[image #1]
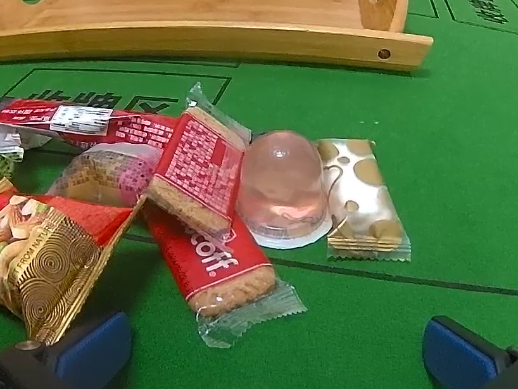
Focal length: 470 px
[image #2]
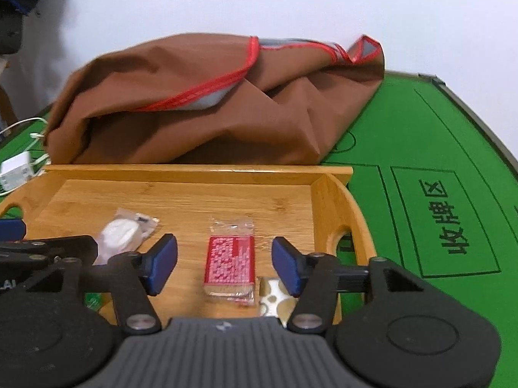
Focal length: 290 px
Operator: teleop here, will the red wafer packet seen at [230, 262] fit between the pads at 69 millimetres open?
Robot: Yes.
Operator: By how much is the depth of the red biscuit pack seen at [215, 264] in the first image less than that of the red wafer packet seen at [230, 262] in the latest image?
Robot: 30 millimetres.
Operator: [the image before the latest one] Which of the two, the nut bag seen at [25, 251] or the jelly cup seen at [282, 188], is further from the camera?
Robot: The jelly cup.
